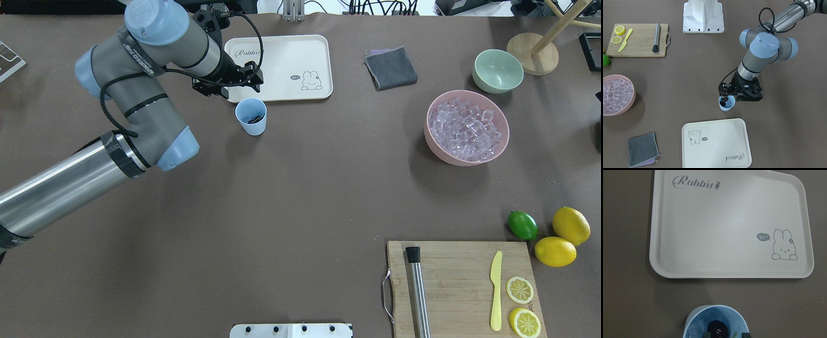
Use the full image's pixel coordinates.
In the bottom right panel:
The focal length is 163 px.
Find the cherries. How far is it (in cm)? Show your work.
Location: (718, 329)
Endpoints: (707, 329), (727, 329)
Size in pixels = 727 - 707 = 20 px
Actual size ≈ 3.0 cm
Distance from the camera = focal length × actual size / size in pixels = 163 × 3.0 / 20 = 24.4 cm
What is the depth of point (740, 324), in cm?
20.2
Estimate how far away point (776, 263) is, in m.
0.313
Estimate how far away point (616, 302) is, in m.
0.231
